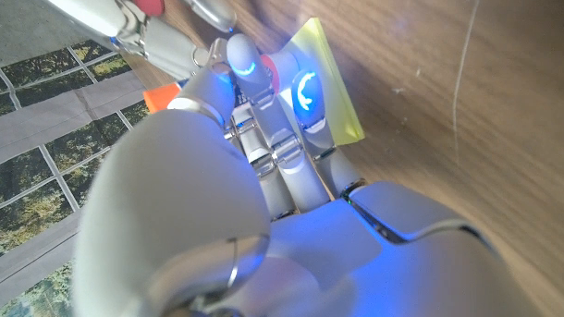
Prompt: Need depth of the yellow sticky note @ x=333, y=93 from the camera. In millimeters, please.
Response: The z-distance from the camera to the yellow sticky note @ x=333, y=93 is 146 millimeters.

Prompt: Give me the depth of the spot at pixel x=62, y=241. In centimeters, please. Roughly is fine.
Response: The camera sees the spot at pixel x=62, y=241 at a depth of 46 centimeters.

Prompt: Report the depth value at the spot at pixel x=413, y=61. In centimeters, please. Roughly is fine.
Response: The range from the camera to the spot at pixel x=413, y=61 is 10 centimeters.

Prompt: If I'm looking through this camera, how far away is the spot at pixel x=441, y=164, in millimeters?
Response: Along the camera's viewing axis, the spot at pixel x=441, y=164 is 117 millimeters out.

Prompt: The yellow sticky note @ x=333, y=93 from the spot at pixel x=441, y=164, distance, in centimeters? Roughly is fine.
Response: A string stretched from the yellow sticky note @ x=333, y=93 to the spot at pixel x=441, y=164 would measure 8 centimeters.

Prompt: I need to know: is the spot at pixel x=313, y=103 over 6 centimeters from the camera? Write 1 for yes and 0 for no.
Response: 1

